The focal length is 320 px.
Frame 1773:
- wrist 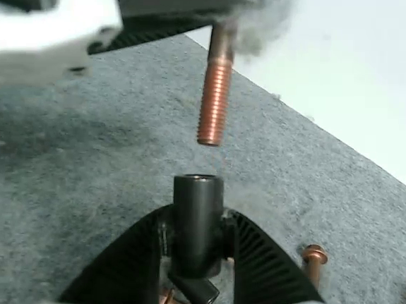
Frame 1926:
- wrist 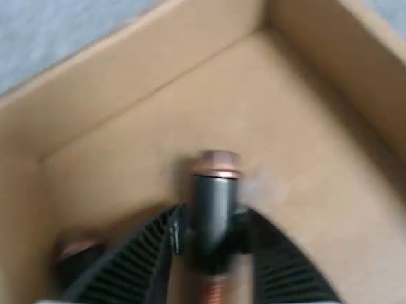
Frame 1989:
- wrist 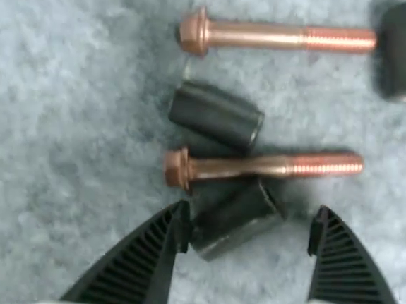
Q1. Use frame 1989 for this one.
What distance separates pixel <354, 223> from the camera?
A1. 12.0 centimetres.

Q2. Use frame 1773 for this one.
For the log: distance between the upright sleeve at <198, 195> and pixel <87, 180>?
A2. 17.1 centimetres.

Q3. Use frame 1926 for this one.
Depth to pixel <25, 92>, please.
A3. 13.0 centimetres.

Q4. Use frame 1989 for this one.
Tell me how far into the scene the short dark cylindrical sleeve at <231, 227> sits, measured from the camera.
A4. 11.4 centimetres.

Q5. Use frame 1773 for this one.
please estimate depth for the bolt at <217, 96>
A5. 11.7 centimetres.

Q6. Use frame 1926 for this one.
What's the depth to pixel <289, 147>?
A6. 14.9 centimetres.

